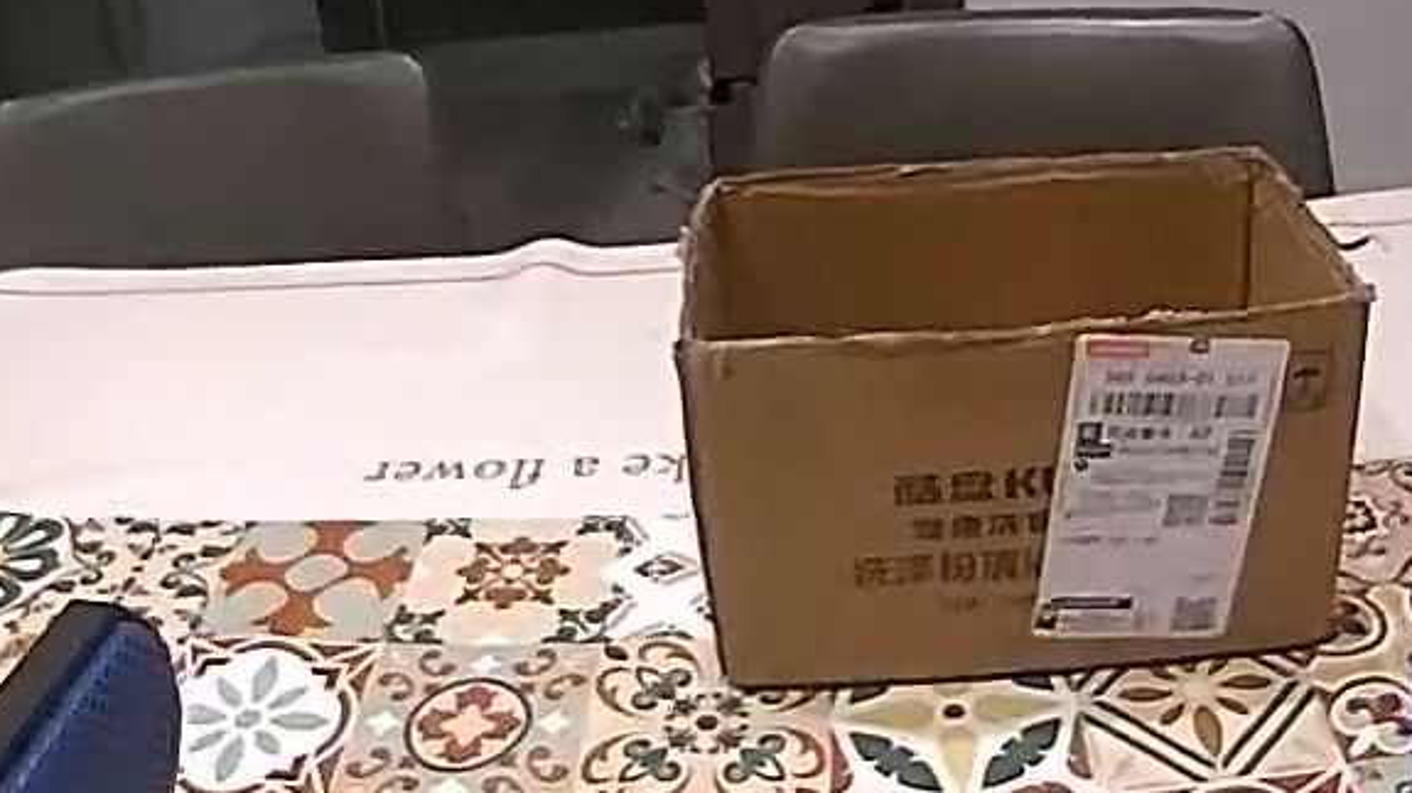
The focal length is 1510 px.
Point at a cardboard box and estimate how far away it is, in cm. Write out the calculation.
Position in the image: (1039, 416)
Opposite edges: (686, 436), (1358, 398)
Apparent size = √((1358 - 686)² + (436 - 398)²) = 673 px
Real size ≈ 22.8 cm
Depth = focal length × real size / apparent size = 1510 × 22.8 / 673 = 51.2 cm
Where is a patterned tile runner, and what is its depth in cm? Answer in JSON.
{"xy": [480, 791], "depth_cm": 49.9}
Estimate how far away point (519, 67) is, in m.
3.560
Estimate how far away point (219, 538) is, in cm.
65.3
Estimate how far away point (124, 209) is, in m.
0.961
